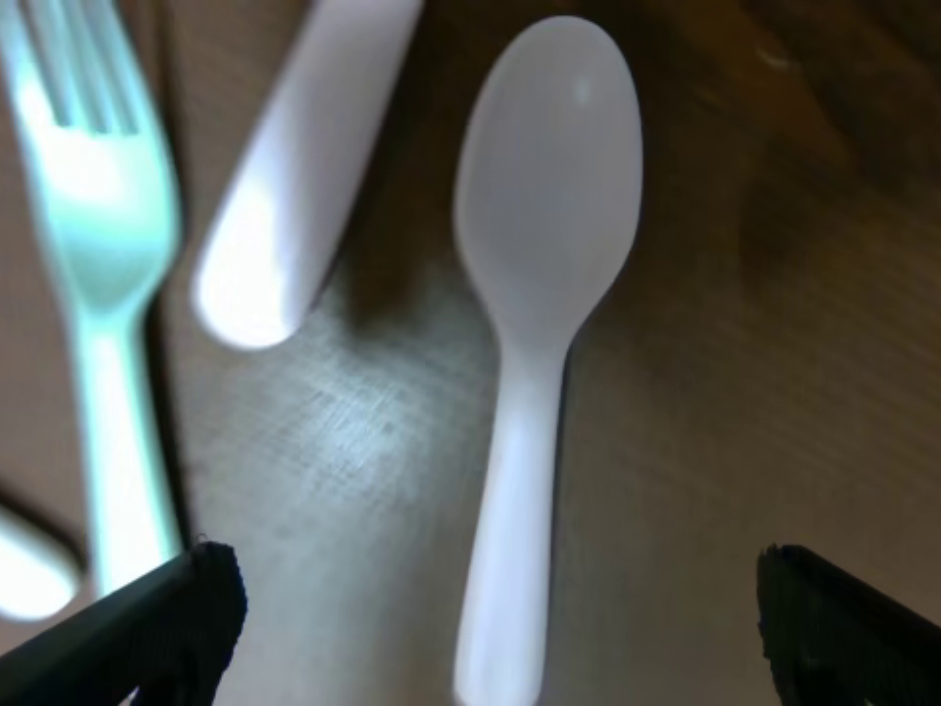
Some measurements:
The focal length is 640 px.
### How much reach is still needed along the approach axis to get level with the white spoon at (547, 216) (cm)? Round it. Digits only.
5

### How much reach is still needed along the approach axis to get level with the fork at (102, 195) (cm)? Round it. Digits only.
5

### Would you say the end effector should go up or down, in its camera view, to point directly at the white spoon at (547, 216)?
up

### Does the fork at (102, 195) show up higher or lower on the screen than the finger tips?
Higher

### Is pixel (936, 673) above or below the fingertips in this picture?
Below

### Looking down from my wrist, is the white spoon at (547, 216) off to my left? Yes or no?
No

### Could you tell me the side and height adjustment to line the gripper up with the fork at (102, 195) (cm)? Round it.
left 7; up 5

